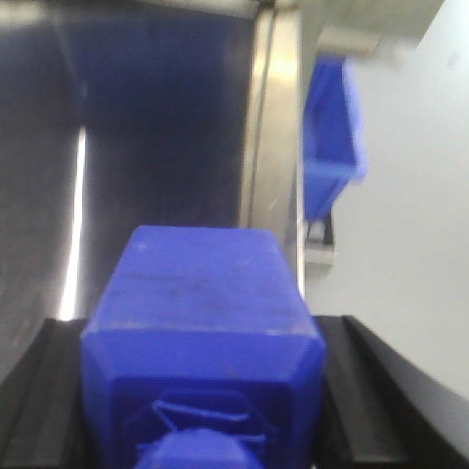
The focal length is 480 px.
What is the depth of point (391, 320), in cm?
120.3
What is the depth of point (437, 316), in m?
1.19
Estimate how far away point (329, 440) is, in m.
0.08
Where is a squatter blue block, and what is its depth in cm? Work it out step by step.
Pixel: (202, 337)
Endpoints: (82, 347), (324, 347)
Size in pixels = 324 - 82 = 242 px
True size ~ 3.9 cm
Depth = focal length * true size / size in pixels = 480 * 3.9 / 242 = 7.7 cm
